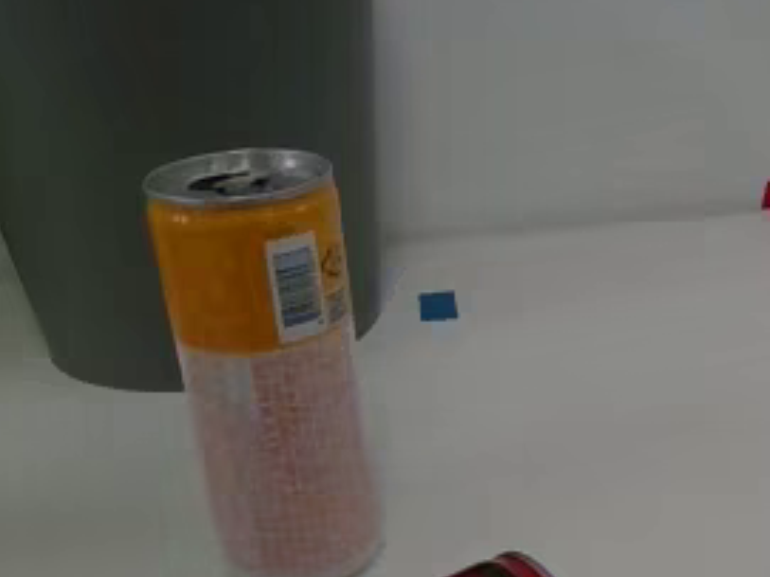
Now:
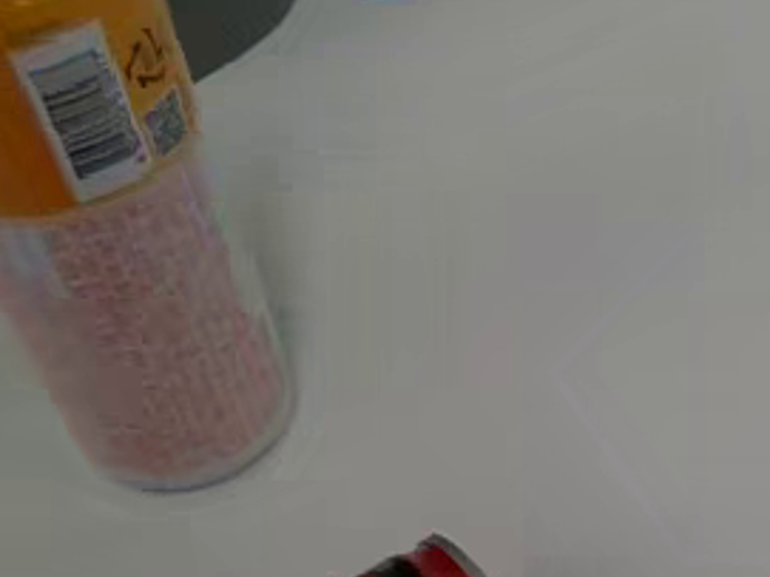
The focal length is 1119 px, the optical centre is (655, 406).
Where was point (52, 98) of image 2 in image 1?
[281, 272]
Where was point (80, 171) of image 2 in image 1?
[286, 323]
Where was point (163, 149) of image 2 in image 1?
[333, 319]
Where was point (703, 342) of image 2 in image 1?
[683, 508]
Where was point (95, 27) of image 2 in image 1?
[311, 234]
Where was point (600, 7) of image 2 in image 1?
[602, 322]
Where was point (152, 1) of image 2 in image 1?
[339, 229]
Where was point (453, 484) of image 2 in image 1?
out of view
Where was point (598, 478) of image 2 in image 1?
out of view
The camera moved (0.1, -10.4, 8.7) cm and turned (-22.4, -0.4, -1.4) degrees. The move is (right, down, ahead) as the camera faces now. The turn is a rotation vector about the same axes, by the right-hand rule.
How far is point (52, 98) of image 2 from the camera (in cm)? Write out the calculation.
In image 1: (281, 272)
Lens distortion: small
With the camera's turn undone = (281, 272) rotated by (22.4, 0.4, 1.4) degrees = (248, -230)
Parallax in y = -230 - 98 = -328 px
Pixels from centre = -230 - 406 = -636 px
Depth = (focal length * move down - pixels from centre * move ahead) / parallax = (1119 * (-10.4) - (-636) * 8.7) / (-328) = (-11637.6 - (-5533.2)) / (-328) = -6104.4 / (-328) = 18.6 cm
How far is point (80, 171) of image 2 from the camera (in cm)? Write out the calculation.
In image 1: (286, 323)
Lens distortion: small
With the camera's turn undone = (286, 323) rotated by (22.4, 0.4, 1.4) degrees = (260, -165)
Parallax in y = -165 - 171 = -336 px
Pixels from centre = -165 - 406 = -571 px
Depth = (focal length * move down - pixels from centre * move ahead) / parallax = (1119 * (-10.4) - (-571) * 8.7) / (-336) = (-11637.6 - (-4967.7)) / (-336) = -6669.9 / (-336) = 19.9 cm
